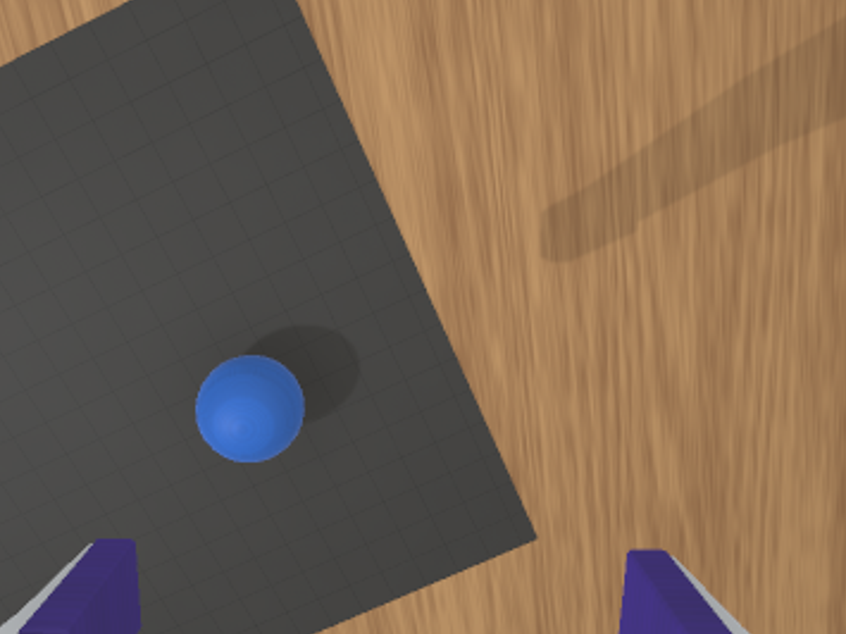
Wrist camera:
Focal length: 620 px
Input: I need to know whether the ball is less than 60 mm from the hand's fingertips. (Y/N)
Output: N.
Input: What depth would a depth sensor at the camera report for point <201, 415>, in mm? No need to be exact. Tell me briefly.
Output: Relative to the camera, point <201, 415> sits at a depth of 234 mm.
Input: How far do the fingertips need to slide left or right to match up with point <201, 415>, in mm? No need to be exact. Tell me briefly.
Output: The side-to-side move that centers the gripper on point <201, 415> is 69 mm left.
